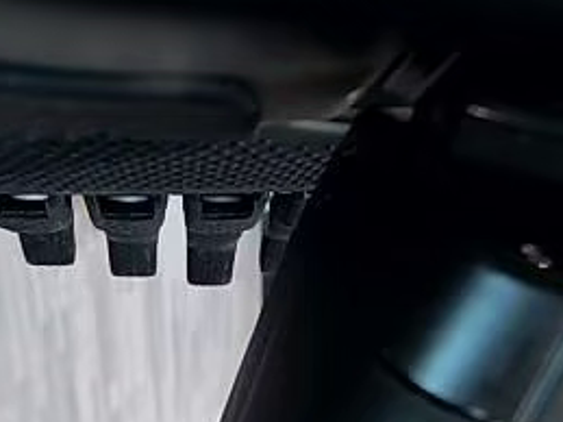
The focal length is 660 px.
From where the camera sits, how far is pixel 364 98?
0.063 metres

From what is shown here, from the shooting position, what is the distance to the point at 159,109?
0.062m

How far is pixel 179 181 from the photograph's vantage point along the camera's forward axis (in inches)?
3.69

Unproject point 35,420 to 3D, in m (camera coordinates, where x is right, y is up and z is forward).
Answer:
(-0.487, -0.413, 1.205)

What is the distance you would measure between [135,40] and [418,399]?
0.037 meters

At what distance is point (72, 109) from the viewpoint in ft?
0.202

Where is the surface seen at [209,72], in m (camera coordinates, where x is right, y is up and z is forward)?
(-0.006, 0.012, 0.059)

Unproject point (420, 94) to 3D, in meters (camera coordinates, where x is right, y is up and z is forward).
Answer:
(0.012, 0.010, 0.062)

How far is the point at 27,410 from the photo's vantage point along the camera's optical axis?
1.180 metres

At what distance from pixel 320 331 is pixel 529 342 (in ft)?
0.051

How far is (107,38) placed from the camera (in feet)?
0.183

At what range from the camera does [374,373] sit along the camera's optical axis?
2.03 inches

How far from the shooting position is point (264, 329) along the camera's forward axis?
6.2cm

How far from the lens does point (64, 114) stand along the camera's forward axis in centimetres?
6.2

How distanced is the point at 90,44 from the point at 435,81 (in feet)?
0.096
